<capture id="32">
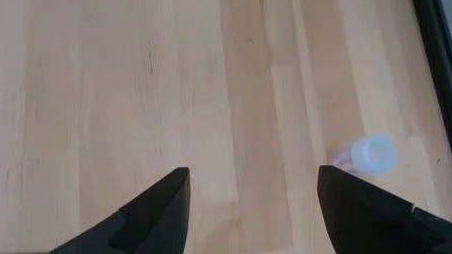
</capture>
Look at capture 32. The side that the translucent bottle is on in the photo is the right.
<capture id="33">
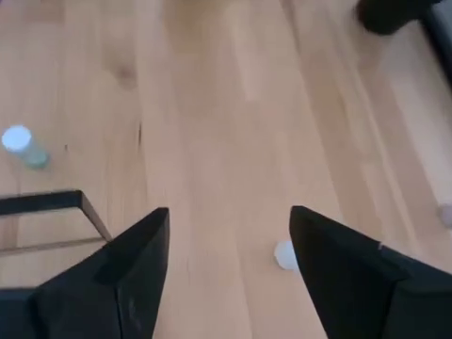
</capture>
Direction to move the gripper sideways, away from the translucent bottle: right.
